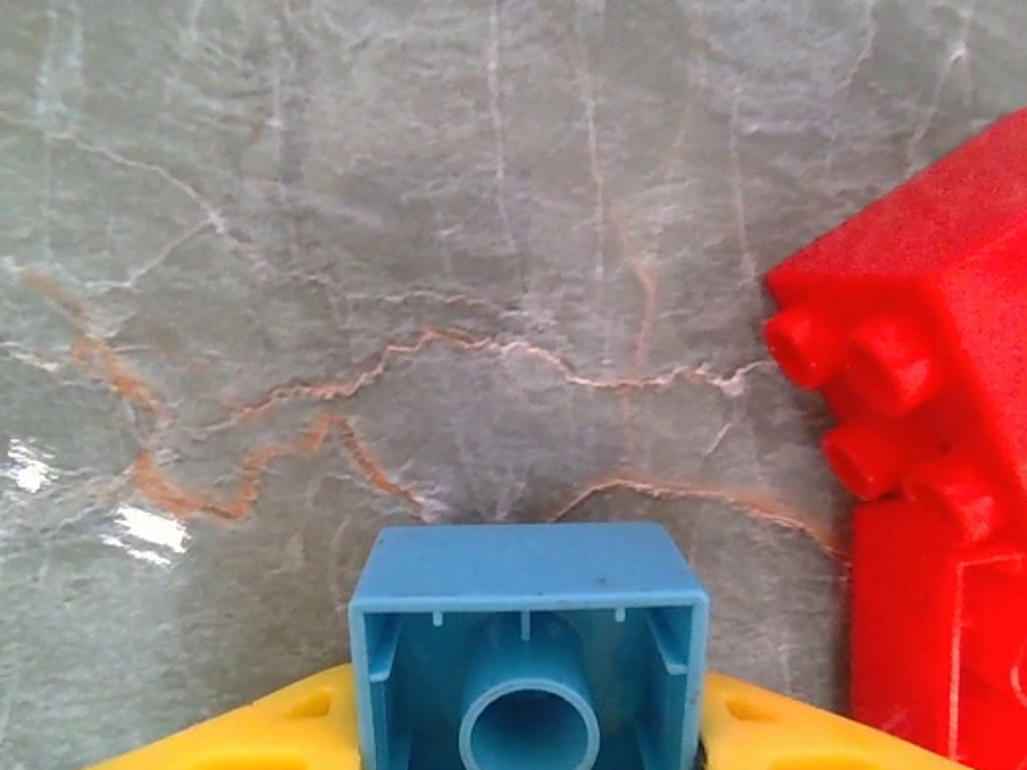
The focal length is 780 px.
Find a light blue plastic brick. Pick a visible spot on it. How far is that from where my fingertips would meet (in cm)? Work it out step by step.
Where the fingertips would meet: pixel (530, 713), depth ≈ 9.4 cm
Light blue plastic brick: pixel (533, 656), depth ≈ 7.3 cm
Forward = object depth - fingertip depth = 7.3 - 9.4 = -2.1 cm
Right of the fingertips ≈ 0.0 cm
Down from the fingertips ≈ -1.3 cm
Distance = √(forward² + right² + down²) = √((-2.1)² + 0.0² + (-1.3)²) = 2.5 cm
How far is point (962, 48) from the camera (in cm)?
9.2
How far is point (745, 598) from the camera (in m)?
0.102
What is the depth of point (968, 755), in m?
0.089
